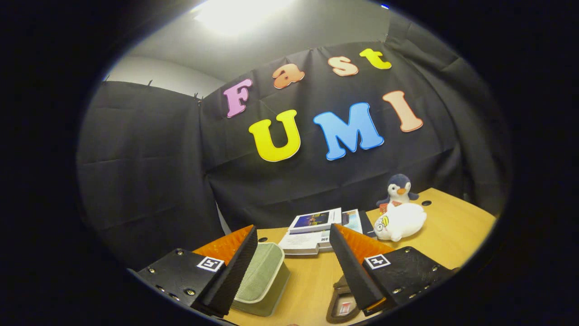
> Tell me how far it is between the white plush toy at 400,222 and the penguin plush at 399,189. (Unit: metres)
~0.160 metres
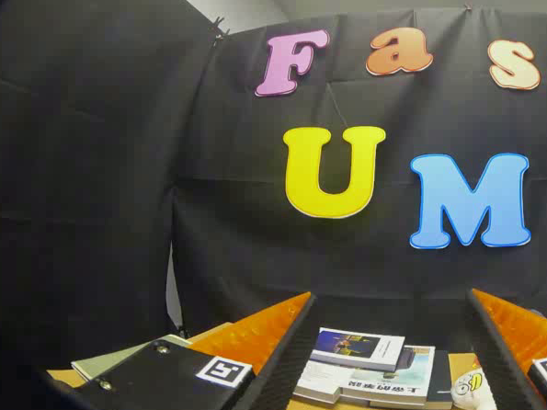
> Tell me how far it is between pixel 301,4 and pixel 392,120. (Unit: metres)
~1.988 metres
